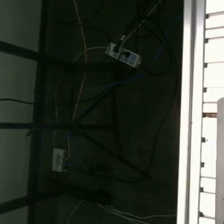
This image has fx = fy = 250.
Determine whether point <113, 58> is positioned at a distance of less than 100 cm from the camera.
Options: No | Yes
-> No
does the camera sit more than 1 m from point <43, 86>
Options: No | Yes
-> Yes
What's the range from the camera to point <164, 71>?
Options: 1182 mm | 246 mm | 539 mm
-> 1182 mm
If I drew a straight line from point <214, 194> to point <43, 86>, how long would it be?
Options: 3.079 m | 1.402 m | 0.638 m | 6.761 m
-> 1.402 m
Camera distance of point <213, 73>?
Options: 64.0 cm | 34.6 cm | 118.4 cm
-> 34.6 cm
